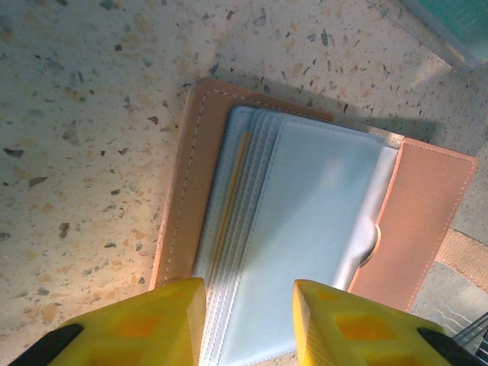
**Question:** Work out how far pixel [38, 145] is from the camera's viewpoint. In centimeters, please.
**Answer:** Close to 6.6 centimeters.

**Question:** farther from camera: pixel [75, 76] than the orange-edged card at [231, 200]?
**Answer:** No.

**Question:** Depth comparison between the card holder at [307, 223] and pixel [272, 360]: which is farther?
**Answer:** pixel [272, 360]

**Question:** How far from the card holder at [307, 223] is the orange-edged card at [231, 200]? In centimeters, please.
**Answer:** Roughly 3.3 centimeters in a straight line.

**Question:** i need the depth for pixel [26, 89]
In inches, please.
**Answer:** Somewhere near 2.4 inches.

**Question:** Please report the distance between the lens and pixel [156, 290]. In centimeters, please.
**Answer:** Its depth is about 8.0 centimeters.

